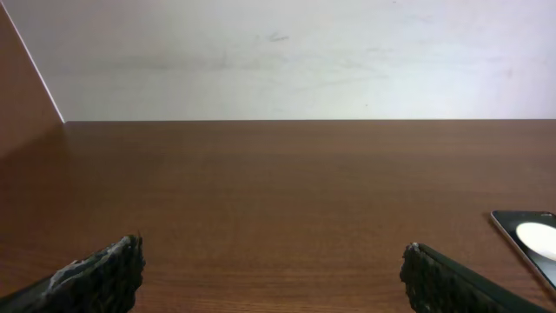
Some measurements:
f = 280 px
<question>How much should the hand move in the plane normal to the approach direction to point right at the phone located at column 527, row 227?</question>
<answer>You'd move 28.9 cm right and 14.3 cm down.</answer>
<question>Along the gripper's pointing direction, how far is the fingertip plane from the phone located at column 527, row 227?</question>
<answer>18.5 cm more.</answer>
